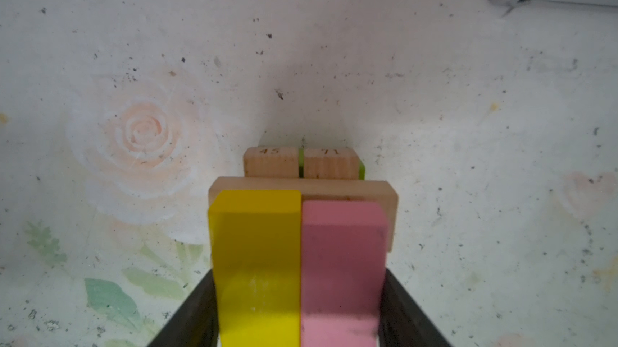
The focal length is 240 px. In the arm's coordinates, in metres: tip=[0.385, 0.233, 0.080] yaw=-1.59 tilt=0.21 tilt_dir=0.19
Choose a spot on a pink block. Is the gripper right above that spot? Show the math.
Pink block: pixel (342, 251)
Spot straight below the gripper: (296, 282)
Error right in the image ≈ 0.016 m
Error up in the image ≈ 0.019 m
Image right, in the arm's axes = (cos(yaw), sin(yaw)) = (cos(-1.59), sin(-1.59)) = (-0.019, -1.000)
Image up, in the arm's axes = (-sin(yaw), cos(yaw)) = (1.000, -0.019)
Move = error right × image right + error up × image up = 0.016 × (-0.019, -1.000) + 0.019 × (1.000, -0.019) = (0.019, -0.016) m
Goal = tip + move = (0.385, 0.233) + (0.019, -0.016) = (0.404, 0.217) m
Distance to move = √(0.019² + (-0.016)²) = 0.025 m
Lined up (within 0.02 m)? 0.025 ≥ 0.02, so no
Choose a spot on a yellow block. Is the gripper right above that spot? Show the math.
Yellow block: pixel (255, 251)
Spot straight below the gripper: (296, 282)
Error right in the image ≈ -0.013 m
Error up in the image ≈ 0.019 m
Image right, in the arm's axes = (cos(yaw), sin(yaw)) = (cos(-1.59), sin(-1.59)) = (-0.019, -1.000)
Image up, in the arm's axes = (-sin(yaw), cos(yaw)) = (1.000, -0.019)
Move = error right × image right + error up × image up = -0.013 × (-0.019, -1.000) + 0.019 × (1.000, -0.019) = (0.019, 0.013) m
Goal = tip + move = (0.385, 0.233) + (0.019, 0.013) = (0.404, 0.246) m
Distance to move = √(0.019² + 0.013²) = 0.023 m
Lined up (within 0.02 m)? 0.023 ≥ 0.02, so no
